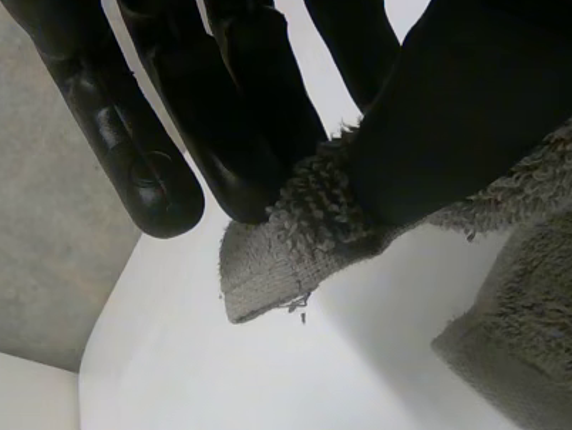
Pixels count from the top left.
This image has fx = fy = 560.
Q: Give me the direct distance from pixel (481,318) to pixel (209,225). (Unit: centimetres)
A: 27.1
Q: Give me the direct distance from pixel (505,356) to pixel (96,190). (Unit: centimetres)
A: 46.4
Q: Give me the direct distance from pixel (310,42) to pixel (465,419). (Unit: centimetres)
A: 31.6
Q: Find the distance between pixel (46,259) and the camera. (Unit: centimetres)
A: 54.5
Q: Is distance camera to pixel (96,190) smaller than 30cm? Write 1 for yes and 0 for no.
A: 0
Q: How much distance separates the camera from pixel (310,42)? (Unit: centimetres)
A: 41.1
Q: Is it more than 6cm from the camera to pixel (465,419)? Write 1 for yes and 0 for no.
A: 1
